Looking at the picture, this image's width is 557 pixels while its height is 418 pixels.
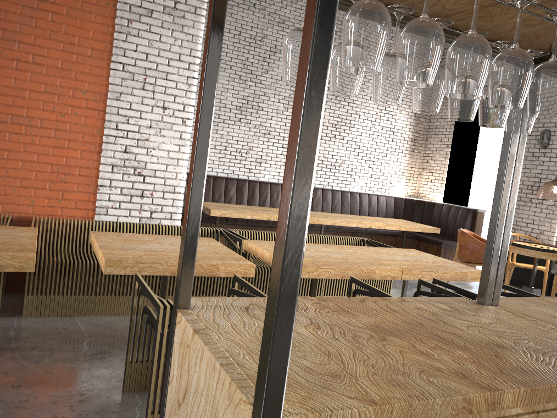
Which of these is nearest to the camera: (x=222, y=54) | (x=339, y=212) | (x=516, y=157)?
(x=516, y=157)

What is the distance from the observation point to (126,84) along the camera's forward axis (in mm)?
4600

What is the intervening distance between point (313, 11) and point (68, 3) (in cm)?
434

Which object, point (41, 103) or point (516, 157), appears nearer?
point (516, 157)

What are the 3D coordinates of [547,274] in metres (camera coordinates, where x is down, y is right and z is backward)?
(1.02, 4.21, -7.63)

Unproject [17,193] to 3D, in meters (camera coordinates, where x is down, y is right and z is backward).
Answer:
(-0.14, -2.34, -4.36)

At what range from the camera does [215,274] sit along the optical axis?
10.7 ft

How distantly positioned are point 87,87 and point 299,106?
424 cm

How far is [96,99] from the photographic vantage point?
454 cm

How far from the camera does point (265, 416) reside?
81 centimetres

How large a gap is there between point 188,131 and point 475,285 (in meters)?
5.26

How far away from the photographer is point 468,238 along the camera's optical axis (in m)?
6.77

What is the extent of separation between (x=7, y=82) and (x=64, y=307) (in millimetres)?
2009

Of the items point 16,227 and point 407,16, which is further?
point 16,227

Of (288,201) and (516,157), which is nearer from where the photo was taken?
(288,201)

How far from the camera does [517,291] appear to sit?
3.98m

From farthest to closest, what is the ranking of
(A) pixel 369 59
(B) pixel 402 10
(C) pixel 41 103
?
(C) pixel 41 103 → (B) pixel 402 10 → (A) pixel 369 59

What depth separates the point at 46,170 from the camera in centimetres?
444

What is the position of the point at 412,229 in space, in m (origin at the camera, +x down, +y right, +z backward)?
(0.33, 2.23, -8.12)

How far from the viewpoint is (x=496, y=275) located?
6.10 ft

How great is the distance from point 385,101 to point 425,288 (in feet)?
20.0

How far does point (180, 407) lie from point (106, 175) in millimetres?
3768

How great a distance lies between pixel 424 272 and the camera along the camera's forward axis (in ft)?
13.4
